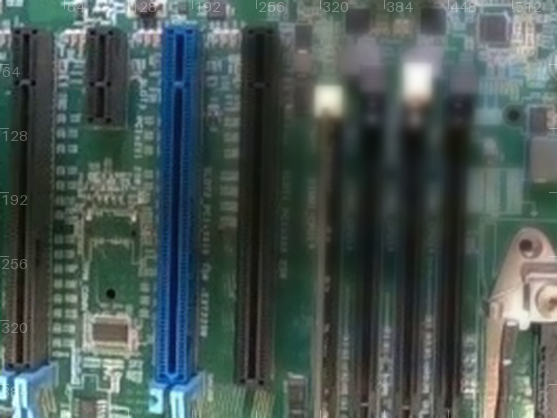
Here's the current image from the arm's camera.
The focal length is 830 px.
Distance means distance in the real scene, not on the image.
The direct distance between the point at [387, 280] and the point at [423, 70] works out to 2.1 inches.
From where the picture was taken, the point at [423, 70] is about 7.5 inches away.
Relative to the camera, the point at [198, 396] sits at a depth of 8.5 inches.
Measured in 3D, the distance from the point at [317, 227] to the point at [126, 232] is 2.0 inches.
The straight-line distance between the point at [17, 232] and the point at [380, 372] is 3.9 inches.
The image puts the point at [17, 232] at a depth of 8.4 inches.
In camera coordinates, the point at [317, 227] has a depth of 8.3 inches.
